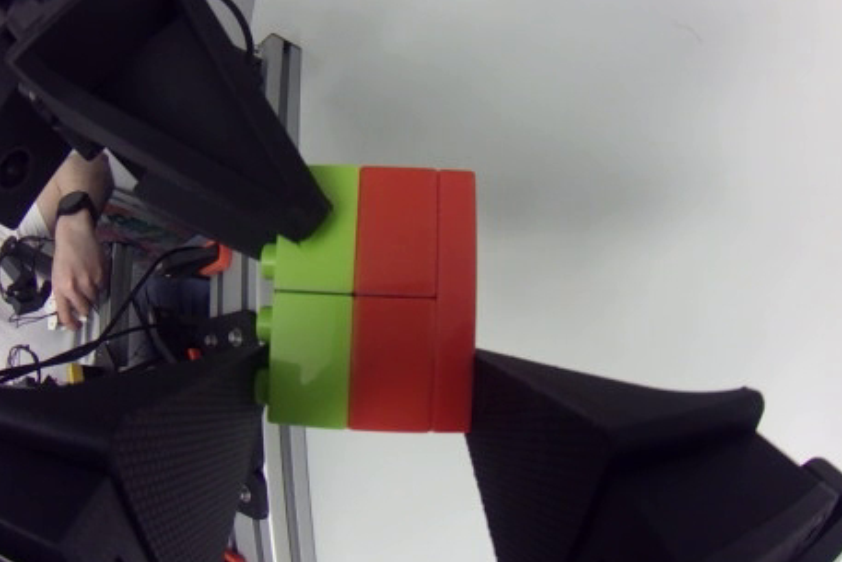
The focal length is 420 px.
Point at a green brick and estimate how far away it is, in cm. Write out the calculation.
Position in the image: (303, 328)
Endpoints: (269, 361), (349, 361)
Span in the image = 349 - 269 = 80 px
True span ≈ 2.1 cm
Depth = focal length * true span / span in the image = 420 * 2.1 / 80 = 11.0 cm
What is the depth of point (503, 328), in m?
0.209
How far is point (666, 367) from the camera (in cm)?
14.8
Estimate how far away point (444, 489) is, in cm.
20.9
